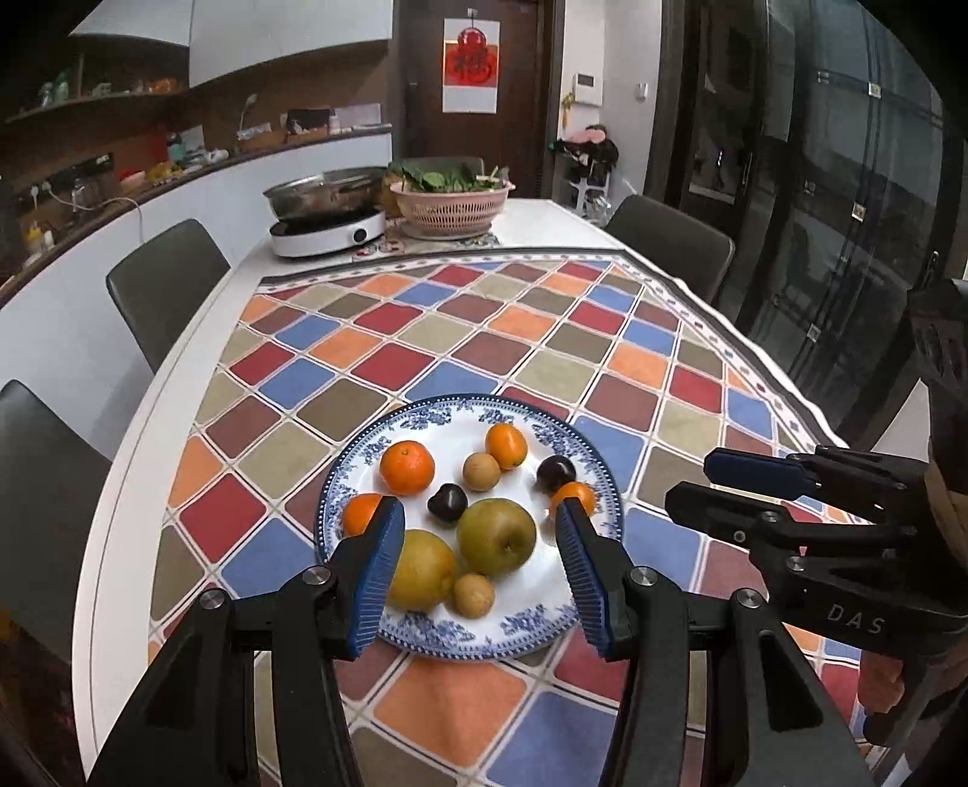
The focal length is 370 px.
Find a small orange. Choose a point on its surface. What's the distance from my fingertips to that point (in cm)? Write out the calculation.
Where the fingertips would meet: at (479, 508), depth ≈ 13.1 cm
Small orange: at (408, 468), depth ≈ 25.3 cm
Forward = object depth - fingertip depth = 25.3 - 13.1 = 12.2 cm
Right of the fingertips ≈ -4.9 cm
Down from the fingertips ≈ 0.5 cm
Straight-line distance = √(forward² + right² + down²) = √(12.2² + (-4.9)² + 0.5²) = 13.2 cm
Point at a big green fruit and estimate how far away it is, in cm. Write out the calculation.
Location: (495, 531)
Edge pixels: (460, 553), (531, 517)
Span in pixels = √((531 - 460)² + (553 - 517)²) = 80 px
True span ≈ 4.7 cm
Distance = focal length · true span / span in pixels = 370 · 4.7 / 80 = 21.7 cm
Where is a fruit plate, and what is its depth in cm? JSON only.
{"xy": [532, 610], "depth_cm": 20.3}
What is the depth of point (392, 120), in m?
1.507
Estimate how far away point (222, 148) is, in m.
1.241
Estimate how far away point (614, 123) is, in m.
1.570
